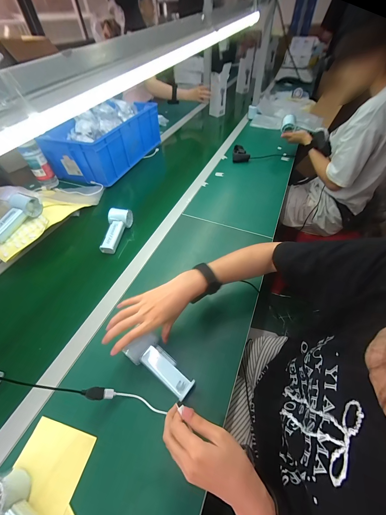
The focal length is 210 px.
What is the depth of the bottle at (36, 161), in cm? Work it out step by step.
Opposite edges: (25, 143), (52, 188)
Real size ≈ 19.7 cm
Apparent size = √((52 − 25)² + (188 − 143)²) = 52 px
Depth = focal length × real size / apparent size = 210 × 19.7 / 52 = 79.6 cm
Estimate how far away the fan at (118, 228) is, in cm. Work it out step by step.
Opposite edges: (123, 208), (111, 254)
Real size ≈ 13.6 cm
Apparent size = √((123 − 111)² + (254 − 208)²) = 48 px
Depth = focal length × real size / apparent size = 210 × 13.6 / 48 = 59.5 cm
